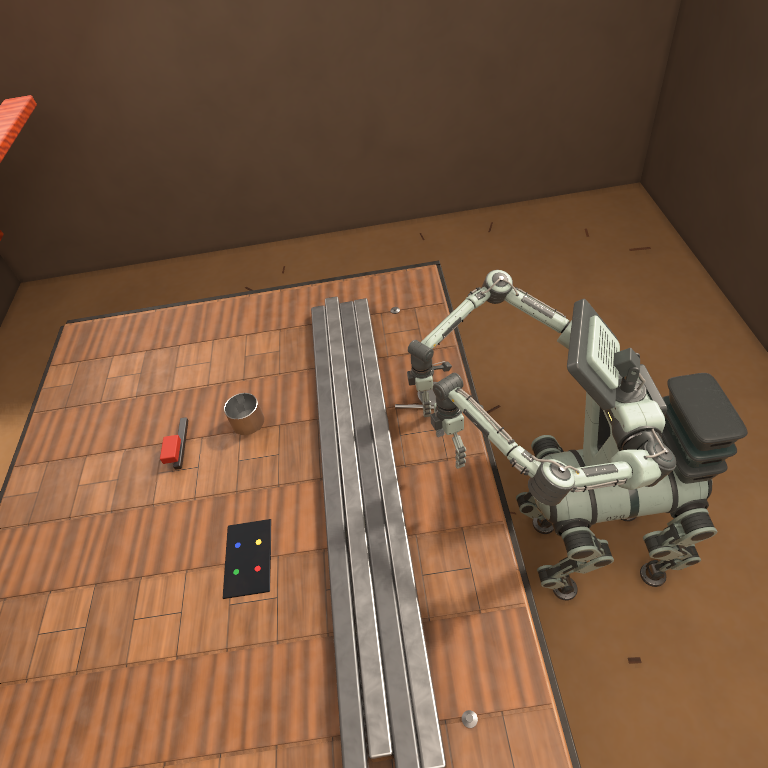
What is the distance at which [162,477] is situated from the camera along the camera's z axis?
1905 mm

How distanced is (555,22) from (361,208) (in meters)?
1.515

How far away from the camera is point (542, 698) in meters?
1.375

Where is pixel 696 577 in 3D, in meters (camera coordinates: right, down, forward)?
(1.194, 0.739, 2.302)

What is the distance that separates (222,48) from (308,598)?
2.889m

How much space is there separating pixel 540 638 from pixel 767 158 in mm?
2496

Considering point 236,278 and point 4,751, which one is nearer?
point 4,751

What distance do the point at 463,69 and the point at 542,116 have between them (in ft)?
1.932

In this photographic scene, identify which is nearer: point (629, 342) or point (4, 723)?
point (4, 723)

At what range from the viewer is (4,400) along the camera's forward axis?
3.373 m

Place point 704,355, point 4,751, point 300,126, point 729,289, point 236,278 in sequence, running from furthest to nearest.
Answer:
point 236,278
point 300,126
point 729,289
point 704,355
point 4,751

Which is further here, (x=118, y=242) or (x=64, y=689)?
(x=118, y=242)

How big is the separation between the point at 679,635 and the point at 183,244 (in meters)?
3.547

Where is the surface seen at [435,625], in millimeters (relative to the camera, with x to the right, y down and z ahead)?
(129, 605, 1509)

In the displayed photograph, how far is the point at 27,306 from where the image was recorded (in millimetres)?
3923

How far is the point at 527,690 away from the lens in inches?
54.68

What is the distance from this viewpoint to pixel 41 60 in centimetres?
311.9

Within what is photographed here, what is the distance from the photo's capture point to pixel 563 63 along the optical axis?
3415mm

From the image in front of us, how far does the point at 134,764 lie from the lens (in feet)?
4.534

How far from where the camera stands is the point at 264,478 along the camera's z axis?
185.8cm

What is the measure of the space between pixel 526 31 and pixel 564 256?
1.241 metres

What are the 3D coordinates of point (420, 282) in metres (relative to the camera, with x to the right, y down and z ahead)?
(0.144, -0.402, 2.383)

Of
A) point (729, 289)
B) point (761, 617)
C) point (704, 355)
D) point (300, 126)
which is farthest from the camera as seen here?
point (300, 126)
